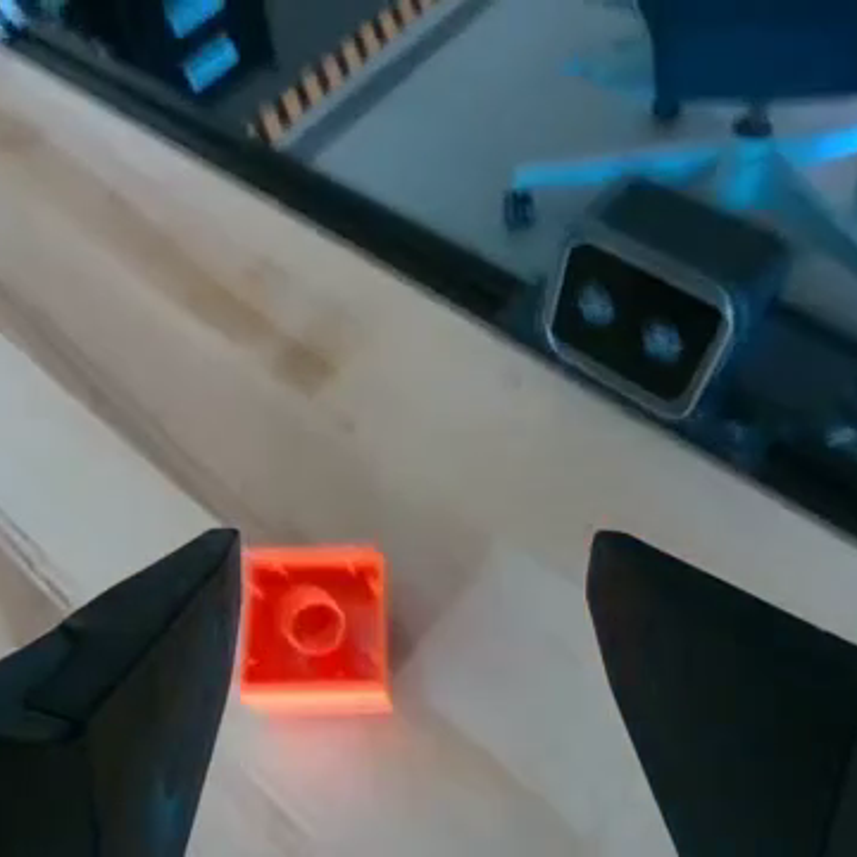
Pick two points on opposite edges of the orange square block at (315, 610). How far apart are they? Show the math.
Real span ≈ 3.5 cm
Endpoints: (315, 548), (315, 712)
Apparent span = 712 − 548 = 164 px
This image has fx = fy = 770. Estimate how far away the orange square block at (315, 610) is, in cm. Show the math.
Depth = focal length × real span ÷ apparent span = 770 × 3.5 ÷ 164 = 16.4 cm
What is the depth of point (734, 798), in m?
0.073
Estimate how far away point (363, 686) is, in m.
0.156
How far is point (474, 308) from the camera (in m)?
0.227
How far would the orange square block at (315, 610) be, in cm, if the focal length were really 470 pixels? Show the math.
Depth = focal length × real span ÷ apparent span = 470 × 3.5 ÷ 164 = 10.0 cm
